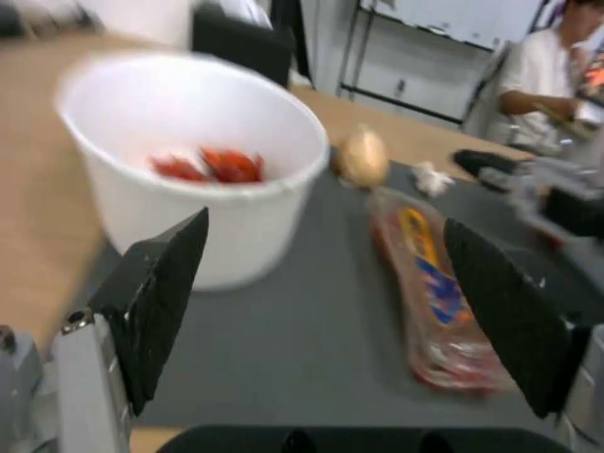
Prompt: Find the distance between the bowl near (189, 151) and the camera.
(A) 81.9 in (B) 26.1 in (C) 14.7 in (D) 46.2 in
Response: (C) 14.7 in

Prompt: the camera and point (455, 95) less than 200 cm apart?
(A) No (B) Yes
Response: (A) No

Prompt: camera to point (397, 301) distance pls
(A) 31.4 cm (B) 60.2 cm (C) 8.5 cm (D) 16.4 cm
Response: (A) 31.4 cm

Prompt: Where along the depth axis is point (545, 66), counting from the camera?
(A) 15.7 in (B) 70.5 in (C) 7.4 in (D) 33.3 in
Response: (B) 70.5 in

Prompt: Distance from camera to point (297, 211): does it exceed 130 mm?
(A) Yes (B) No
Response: (A) Yes

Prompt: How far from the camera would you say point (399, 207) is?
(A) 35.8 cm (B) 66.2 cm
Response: (A) 35.8 cm

